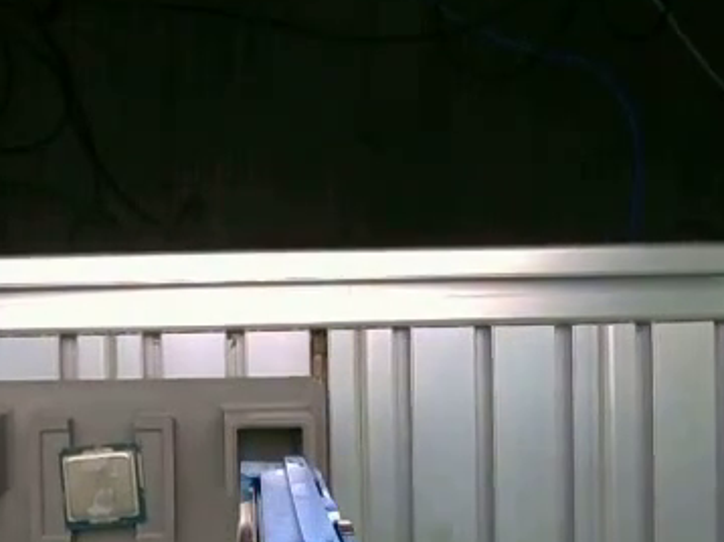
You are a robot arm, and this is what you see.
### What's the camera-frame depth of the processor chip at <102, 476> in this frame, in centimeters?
36.3 cm.

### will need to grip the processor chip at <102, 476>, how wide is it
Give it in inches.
1.4 in.

